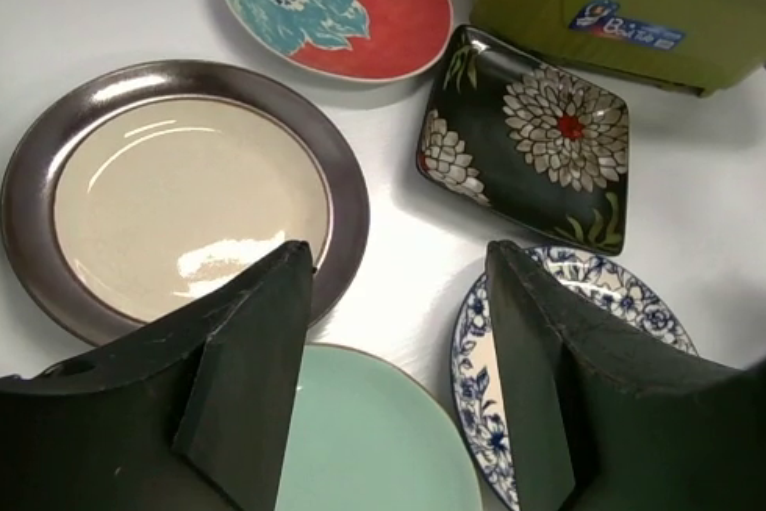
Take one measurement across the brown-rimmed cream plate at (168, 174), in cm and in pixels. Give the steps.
Real size ≈ 22.5 cm
Edge pixels: (1, 214), (363, 179)
Size in the image = √((363 - 1)² + (214 - 179)²) = 364 px
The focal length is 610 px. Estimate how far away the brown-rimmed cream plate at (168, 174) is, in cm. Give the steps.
Depth = focal length · real size / size in the image = 610 · 22.5 / 364 = 37.7 cm
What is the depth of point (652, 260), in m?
0.537
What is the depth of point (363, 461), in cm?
36.3
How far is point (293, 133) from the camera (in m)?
0.454
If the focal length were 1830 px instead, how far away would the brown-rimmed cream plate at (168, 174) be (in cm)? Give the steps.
Depth = focal length · real size / size in the image = 1830 · 22.5 / 364 = 113.1 cm
